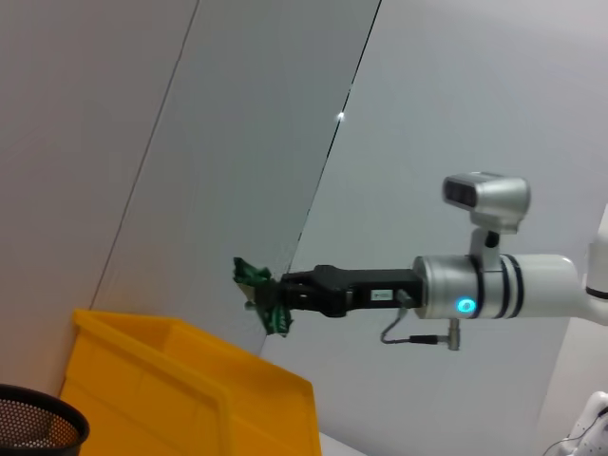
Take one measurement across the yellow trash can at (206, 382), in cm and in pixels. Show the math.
Real span ≈ 21.9 cm
Endpoints: (64, 382), (309, 382)
Span in the image = 309 - 64 = 245 px
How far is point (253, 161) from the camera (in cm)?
71.6
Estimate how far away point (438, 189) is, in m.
0.846
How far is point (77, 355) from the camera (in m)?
0.515
